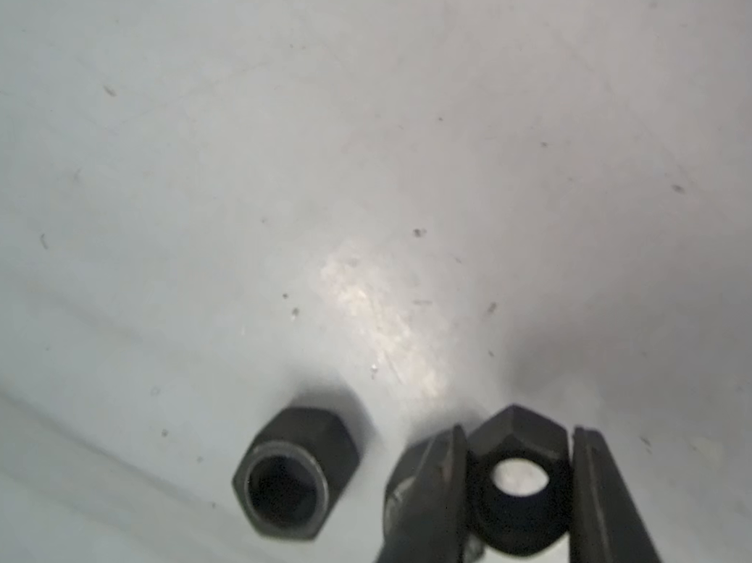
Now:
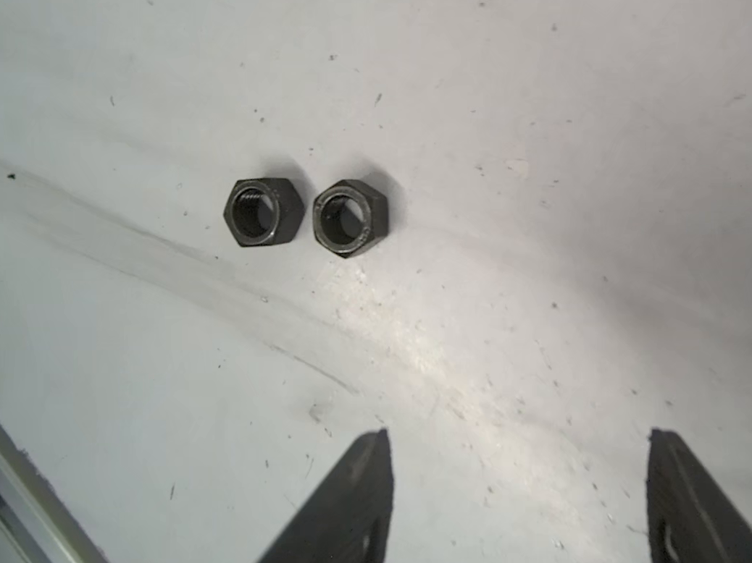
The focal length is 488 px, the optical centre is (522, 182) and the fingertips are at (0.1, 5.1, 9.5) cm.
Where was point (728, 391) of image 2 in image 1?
out of view
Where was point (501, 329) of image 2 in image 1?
out of view
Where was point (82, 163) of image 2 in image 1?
out of view
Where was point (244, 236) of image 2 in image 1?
[268, 525]
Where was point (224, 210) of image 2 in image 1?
[233, 476]
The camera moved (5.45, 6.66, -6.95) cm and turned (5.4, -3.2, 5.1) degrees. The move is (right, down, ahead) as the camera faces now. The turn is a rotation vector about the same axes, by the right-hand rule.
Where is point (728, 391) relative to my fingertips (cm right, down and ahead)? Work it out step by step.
Same point in image 1: out of view, so can't triangulate
Depth by eye ~ 16.0 cm
Right of the camera ~ 6.8 cm
Down from the camera ~ 6.4 cm
From the fingertips = (right, down, depth) - fingertips = (6.8, 6.4, 16.0) - (0.1, 5.1, 9.5) = (6.7, 1.3, 6.5) cm
Would closing now pinch that exact spot? no
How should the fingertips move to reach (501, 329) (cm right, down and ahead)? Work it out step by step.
Same point in image 1: out of view, so can't triangulate
Depth by eye ~ 17.2 cm
Right of the camera ~ -0.7 cm
Down from the camera ~ 4.8 cm
From the fingertips = (right, down, depth) - fingertips = (-0.7, 4.8, 17.2) - (0.1, 5.1, 9.5) = (-0.8, -0.3, 7.7) cm
Would closing now pinch that exact spot? no
